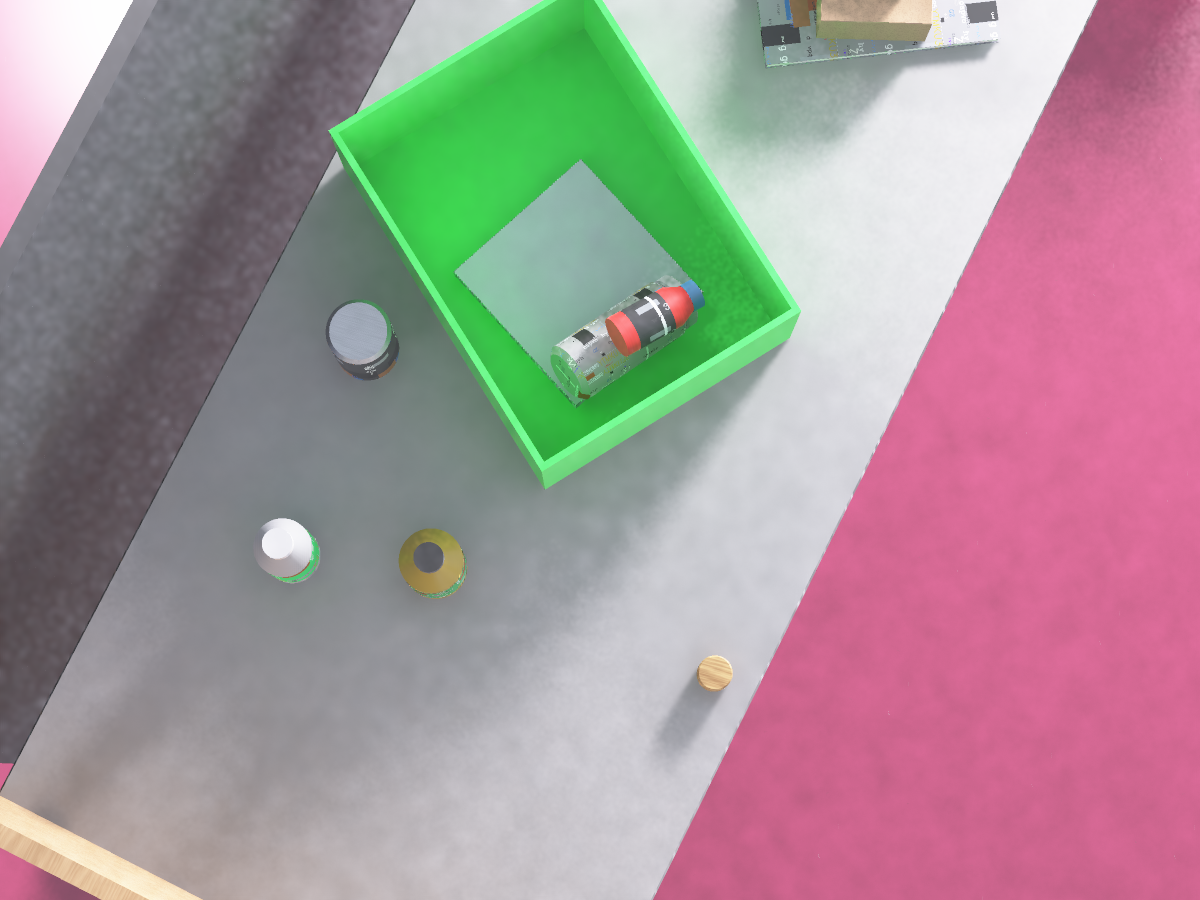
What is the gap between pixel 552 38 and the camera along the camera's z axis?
2996 millimetres

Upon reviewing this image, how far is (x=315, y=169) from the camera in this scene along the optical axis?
3.64m

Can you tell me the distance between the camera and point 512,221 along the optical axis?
2.99 meters

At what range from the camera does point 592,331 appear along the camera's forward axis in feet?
9.49

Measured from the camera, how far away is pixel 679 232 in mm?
3007

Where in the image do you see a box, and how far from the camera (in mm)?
(564, 265), 2982 mm

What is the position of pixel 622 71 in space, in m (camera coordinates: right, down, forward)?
(0.023, -0.389, 2.962)

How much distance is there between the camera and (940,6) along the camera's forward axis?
9.922 feet

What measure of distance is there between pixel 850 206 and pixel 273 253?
3.015 feet

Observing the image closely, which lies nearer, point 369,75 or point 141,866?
point 141,866

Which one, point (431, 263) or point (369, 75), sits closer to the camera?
point (431, 263)

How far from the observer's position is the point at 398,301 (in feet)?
9.85

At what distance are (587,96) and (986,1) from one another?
43.1cm

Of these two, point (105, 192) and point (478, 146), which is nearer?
point (105, 192)

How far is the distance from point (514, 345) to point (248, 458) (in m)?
0.30

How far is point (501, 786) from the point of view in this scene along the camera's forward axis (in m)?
2.94

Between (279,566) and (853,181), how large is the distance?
724mm

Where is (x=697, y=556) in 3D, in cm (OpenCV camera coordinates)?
(10.1, 11.0, 297.0)
